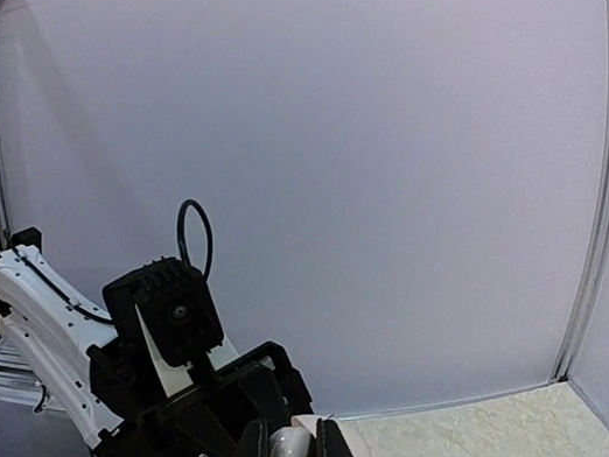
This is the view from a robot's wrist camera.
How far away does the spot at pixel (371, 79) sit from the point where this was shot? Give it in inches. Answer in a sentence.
The range from the camera to the spot at pixel (371, 79) is 20.0 in.

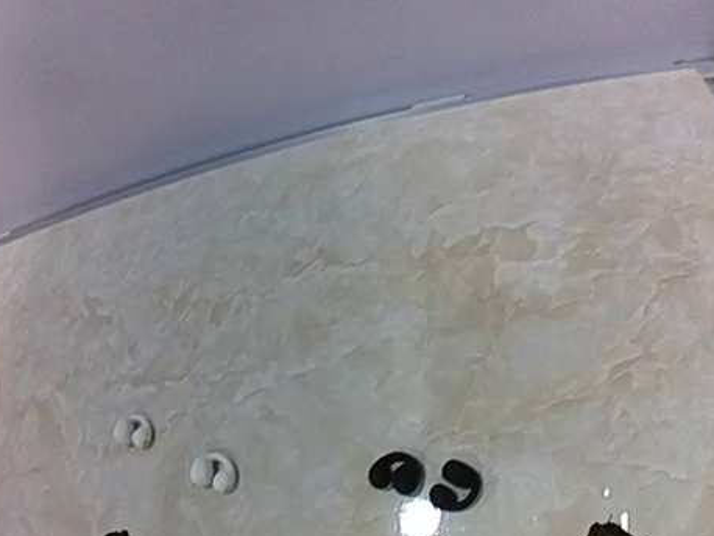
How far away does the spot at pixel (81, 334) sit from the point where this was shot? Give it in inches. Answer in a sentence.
The range from the camera to the spot at pixel (81, 334) is 15.4 in.

